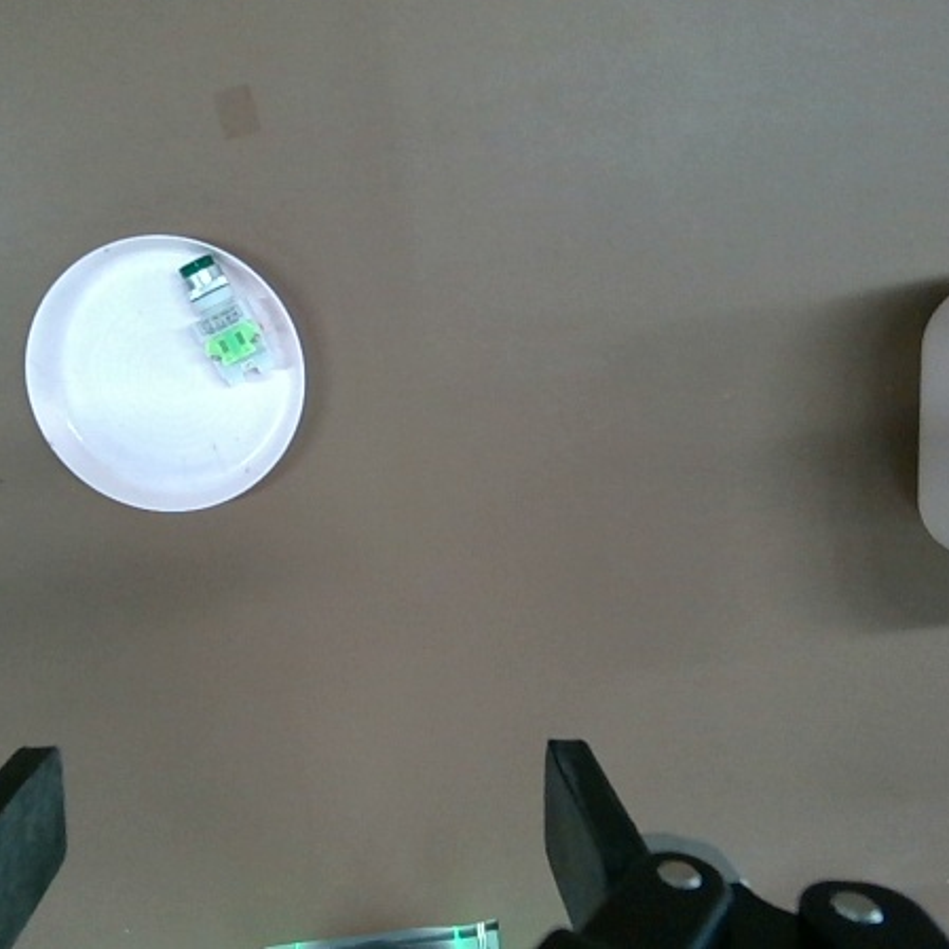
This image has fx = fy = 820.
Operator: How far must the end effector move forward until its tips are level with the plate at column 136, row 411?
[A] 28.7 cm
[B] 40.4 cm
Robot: B
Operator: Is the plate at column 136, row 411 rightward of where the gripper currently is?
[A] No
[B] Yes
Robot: A
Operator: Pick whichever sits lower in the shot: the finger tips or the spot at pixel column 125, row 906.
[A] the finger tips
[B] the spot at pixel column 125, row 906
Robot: B
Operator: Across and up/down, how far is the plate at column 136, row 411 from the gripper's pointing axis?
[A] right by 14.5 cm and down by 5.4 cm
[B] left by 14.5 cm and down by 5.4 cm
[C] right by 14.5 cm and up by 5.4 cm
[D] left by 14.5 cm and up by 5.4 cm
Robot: D
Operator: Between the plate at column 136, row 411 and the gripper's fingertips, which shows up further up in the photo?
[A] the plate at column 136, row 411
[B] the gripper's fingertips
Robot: A
